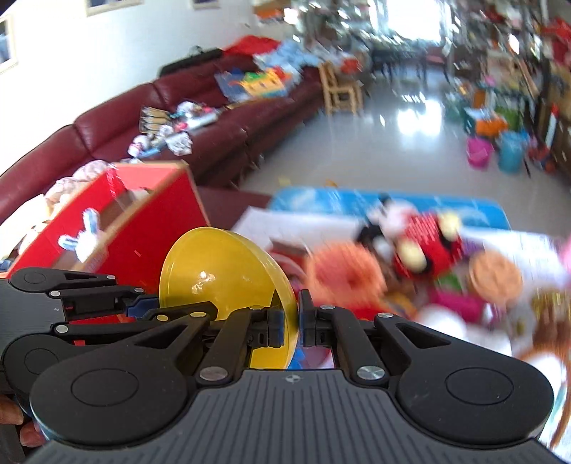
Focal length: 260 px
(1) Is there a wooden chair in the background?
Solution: Yes, near the sofa.
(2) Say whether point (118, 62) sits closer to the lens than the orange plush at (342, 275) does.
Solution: No
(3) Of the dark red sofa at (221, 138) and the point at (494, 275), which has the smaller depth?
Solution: The point at (494, 275)
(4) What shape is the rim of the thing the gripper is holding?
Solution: Its rim is round, though it looks like an oval from this angle.
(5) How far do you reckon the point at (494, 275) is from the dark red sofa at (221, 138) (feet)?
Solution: Approximately 4.9 ft
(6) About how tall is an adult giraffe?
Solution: An adult giraffe is usually about 4.3 to 5.5 meters tall.
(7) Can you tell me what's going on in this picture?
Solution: A black gripper holds a yellow bowl in front of a table covered with colorful plush toys, with a red box and a dark red sofa to the left.
